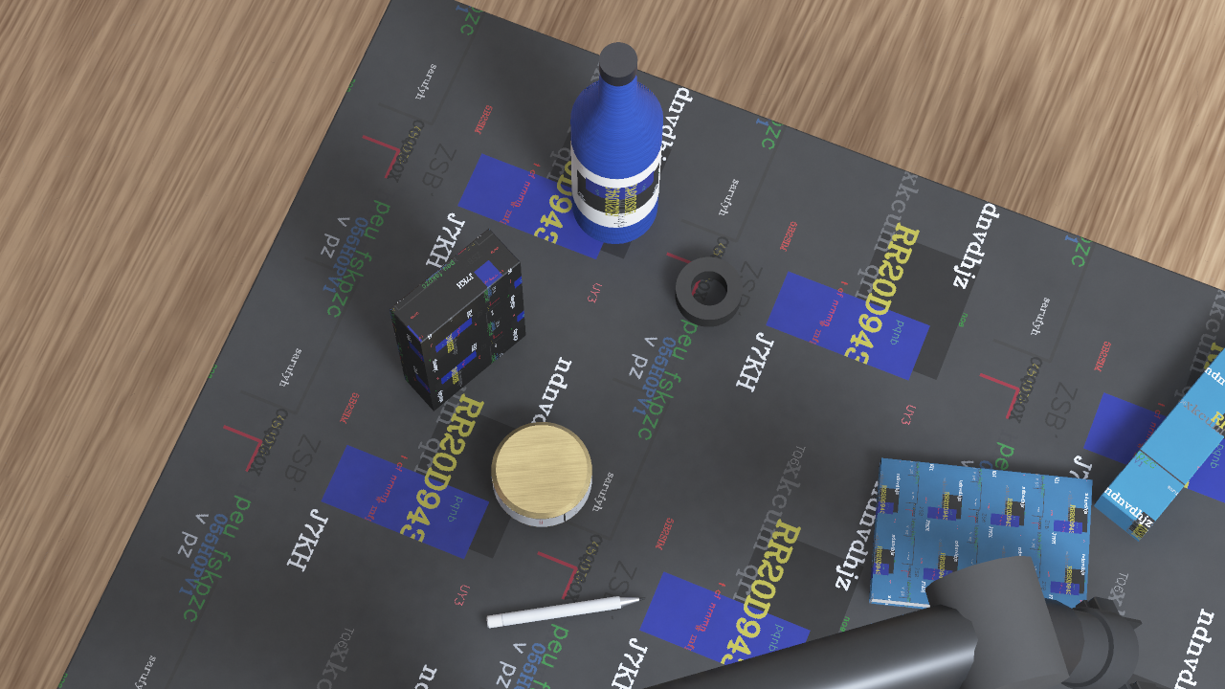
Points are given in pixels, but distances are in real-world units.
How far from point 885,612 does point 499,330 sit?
403mm

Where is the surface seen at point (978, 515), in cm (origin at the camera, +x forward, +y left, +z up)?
(220.0, -30.9, -14.4)

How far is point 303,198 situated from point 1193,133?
4.278 feet

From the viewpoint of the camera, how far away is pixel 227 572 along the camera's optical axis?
2198mm

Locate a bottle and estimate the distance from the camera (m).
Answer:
[615, 150], 2.110 m

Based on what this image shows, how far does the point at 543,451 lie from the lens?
2198 millimetres

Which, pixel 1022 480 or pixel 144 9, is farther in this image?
pixel 144 9

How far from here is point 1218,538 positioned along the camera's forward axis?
2215mm

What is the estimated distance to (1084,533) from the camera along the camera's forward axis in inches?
86.45

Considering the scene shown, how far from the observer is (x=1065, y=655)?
1.943 meters

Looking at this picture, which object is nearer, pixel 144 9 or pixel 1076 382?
pixel 1076 382

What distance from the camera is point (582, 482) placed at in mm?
2190

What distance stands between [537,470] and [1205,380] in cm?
57.4

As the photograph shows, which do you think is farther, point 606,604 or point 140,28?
point 140,28

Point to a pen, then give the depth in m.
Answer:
(560, 611), 2.179 m

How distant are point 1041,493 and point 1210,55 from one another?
1159 millimetres

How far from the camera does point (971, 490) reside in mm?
2207

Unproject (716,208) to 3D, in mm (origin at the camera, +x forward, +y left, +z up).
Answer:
(2308, -92, 121)

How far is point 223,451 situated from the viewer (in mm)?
2233
